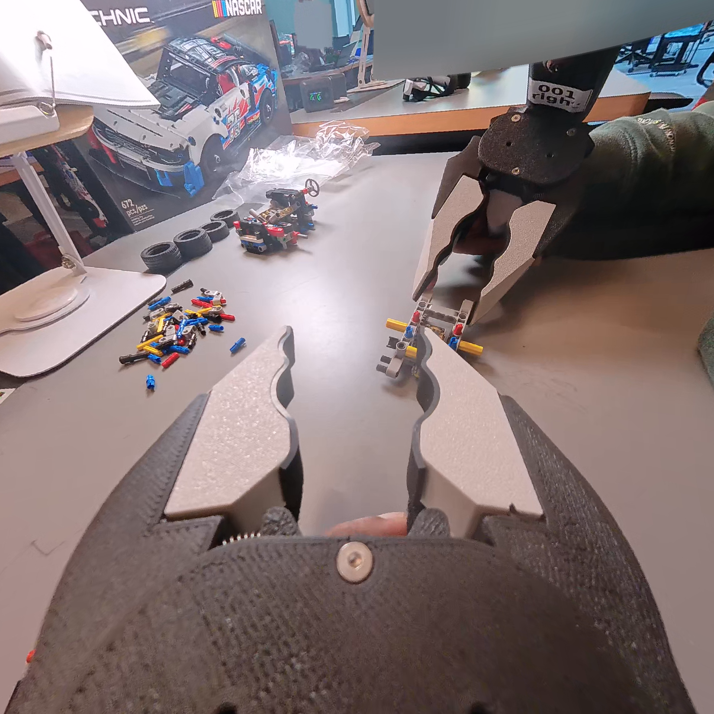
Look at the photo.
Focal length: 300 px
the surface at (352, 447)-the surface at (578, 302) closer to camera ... the surface at (352, 447)
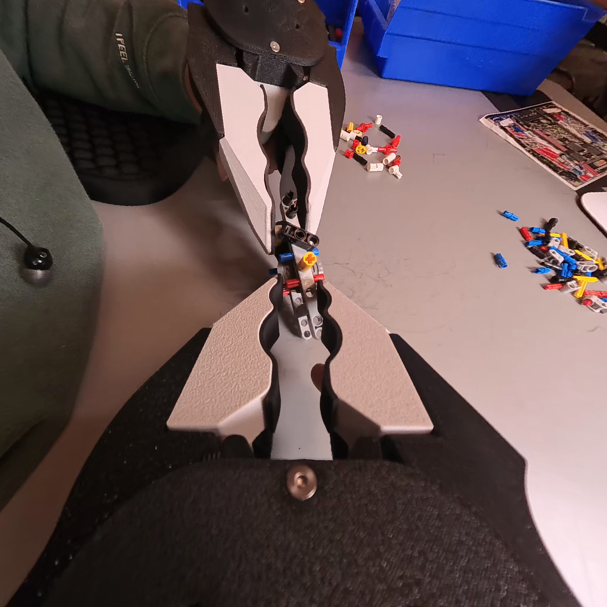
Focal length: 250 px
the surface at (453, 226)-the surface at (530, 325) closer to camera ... the surface at (530, 325)
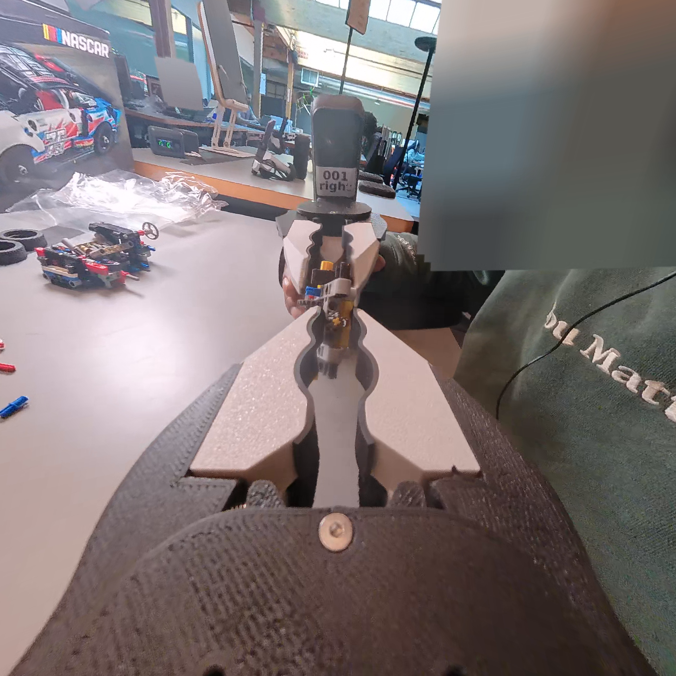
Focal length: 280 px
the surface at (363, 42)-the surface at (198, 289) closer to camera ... the surface at (198, 289)
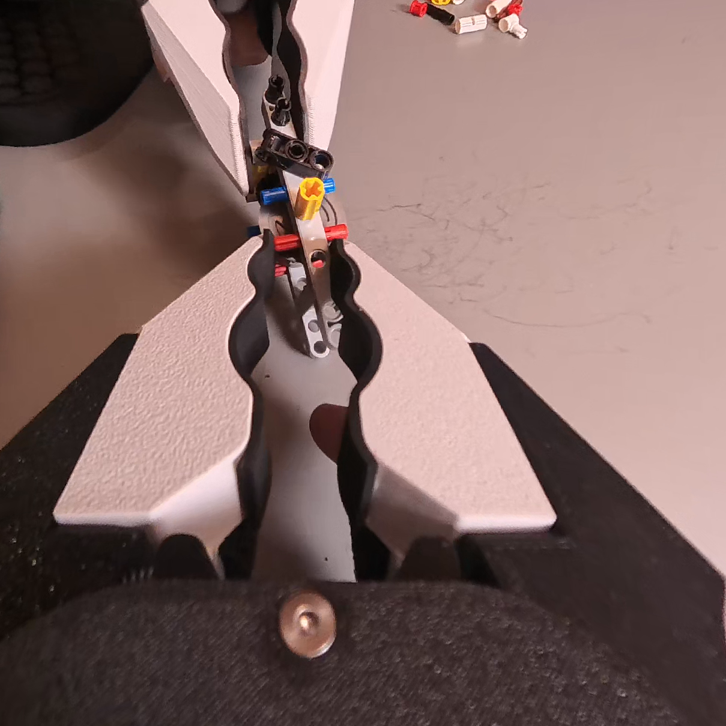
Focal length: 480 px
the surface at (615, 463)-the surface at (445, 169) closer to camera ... the surface at (615, 463)
